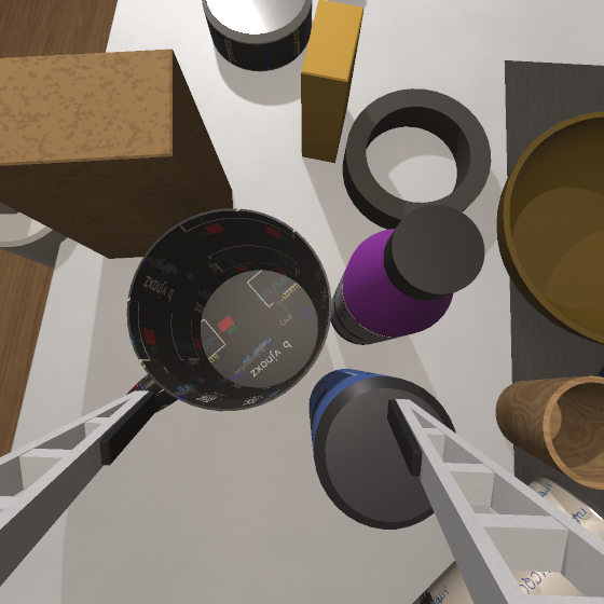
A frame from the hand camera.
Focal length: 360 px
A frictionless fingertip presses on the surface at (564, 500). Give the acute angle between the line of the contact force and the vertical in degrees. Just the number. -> 54
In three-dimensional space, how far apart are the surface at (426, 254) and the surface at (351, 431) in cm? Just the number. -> 6.7
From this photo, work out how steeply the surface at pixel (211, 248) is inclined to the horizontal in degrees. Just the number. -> 90
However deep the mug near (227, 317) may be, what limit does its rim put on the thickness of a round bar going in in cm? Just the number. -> 8.7
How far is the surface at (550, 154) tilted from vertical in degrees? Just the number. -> 31
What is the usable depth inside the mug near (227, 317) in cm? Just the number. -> 10.7
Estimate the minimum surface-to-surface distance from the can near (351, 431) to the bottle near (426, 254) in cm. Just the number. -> 1.8
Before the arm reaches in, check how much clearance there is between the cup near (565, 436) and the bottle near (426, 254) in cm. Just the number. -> 8.4
